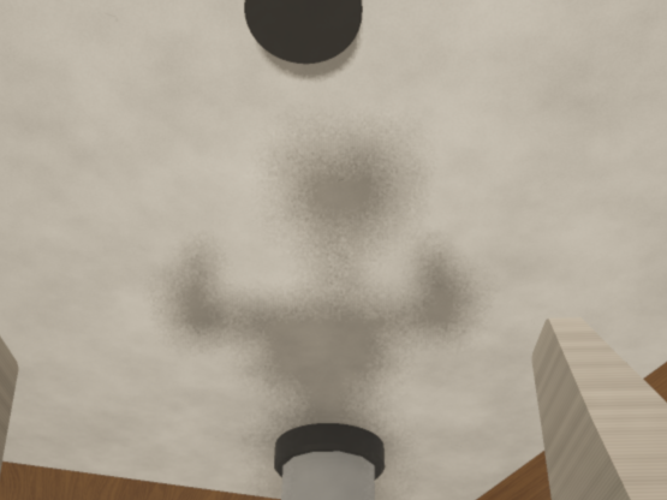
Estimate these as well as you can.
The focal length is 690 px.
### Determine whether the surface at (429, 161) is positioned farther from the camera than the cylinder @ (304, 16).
yes

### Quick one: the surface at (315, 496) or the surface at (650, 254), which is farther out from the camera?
the surface at (315, 496)

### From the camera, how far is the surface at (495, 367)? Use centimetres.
46.5 centimetres

